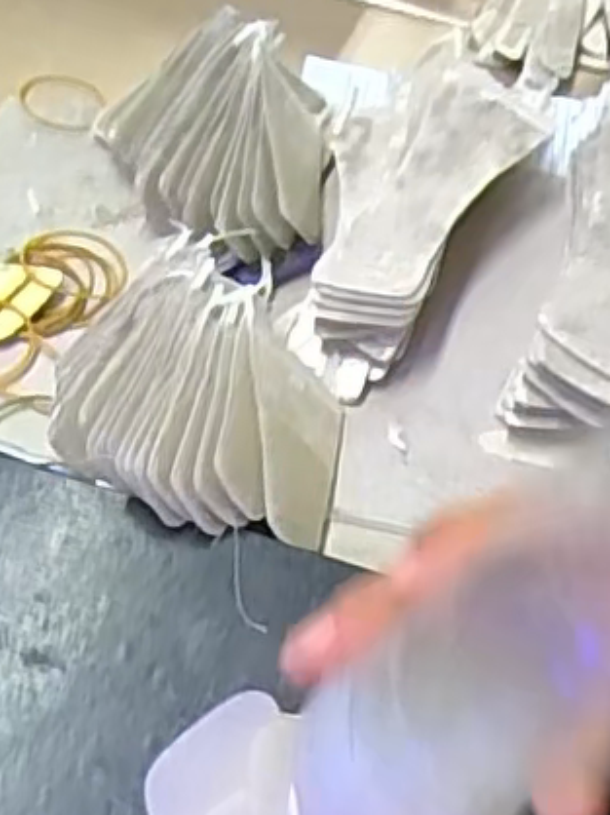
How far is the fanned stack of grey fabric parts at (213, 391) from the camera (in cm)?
44.1
